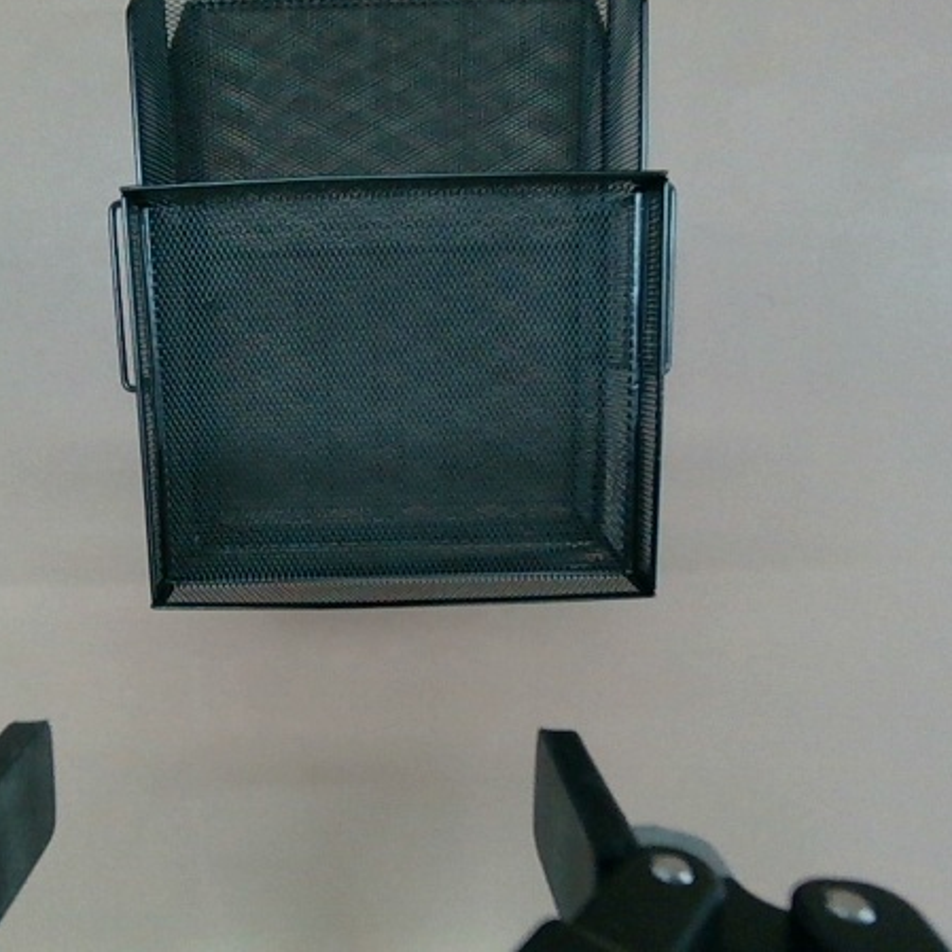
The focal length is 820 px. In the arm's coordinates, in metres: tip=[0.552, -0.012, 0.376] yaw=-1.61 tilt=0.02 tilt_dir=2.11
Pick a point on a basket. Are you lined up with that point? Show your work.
Basket: pixel (353, 272)
Spot straight below the gripper: (344, 464)
Gap right in the image ≈ 0.007 m
Gap up in the image ≈ 0.123 m
Image right, in the arm's axes = (cos(yaw), sin(yaw)) = (cos(-1.61), sin(-1.61)) = (-0.039, -0.999)
Image up, in the arm's axes = (-sin(yaw), cos(yaw)) = (0.999, -0.039)
Move = gap right × image right + gap up × image up = 0.007 × (-0.039, -0.999) + 0.123 × (0.999, -0.039) = (0.123, -0.012) m
Target = tip + move = (0.552, -0.012) + (0.123, -0.012) = (0.675, -0.024) m
Length of the move = √(0.123² + (-0.012)²) = 0.124 m
Lined up (within 0.02 m)? 0.124 ≥ 0.02, so no
